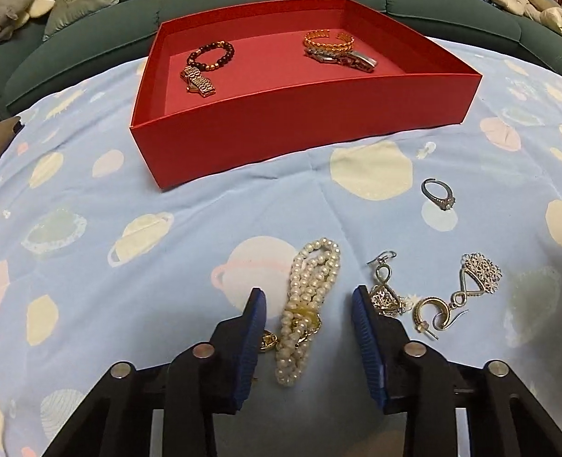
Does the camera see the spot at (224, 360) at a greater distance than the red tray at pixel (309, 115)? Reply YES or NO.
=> NO.
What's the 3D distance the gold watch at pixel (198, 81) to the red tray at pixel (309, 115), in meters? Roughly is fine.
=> 0.13 meters.
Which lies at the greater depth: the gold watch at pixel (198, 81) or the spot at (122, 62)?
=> The spot at (122, 62).
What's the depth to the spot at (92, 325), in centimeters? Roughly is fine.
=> 12 centimeters.
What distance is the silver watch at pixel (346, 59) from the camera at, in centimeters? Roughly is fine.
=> 24 centimeters.
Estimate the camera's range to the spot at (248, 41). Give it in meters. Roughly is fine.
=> 0.29 meters.
